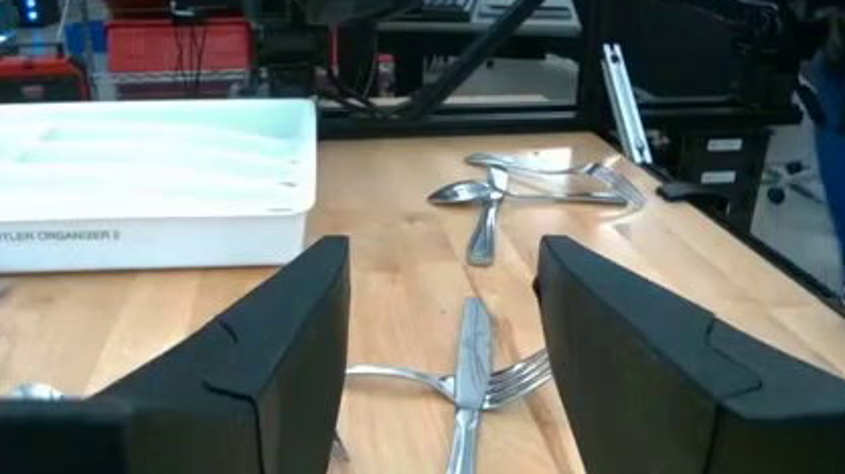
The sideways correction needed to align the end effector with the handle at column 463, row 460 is two centimetres to the right.
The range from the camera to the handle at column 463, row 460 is thirty-one centimetres.
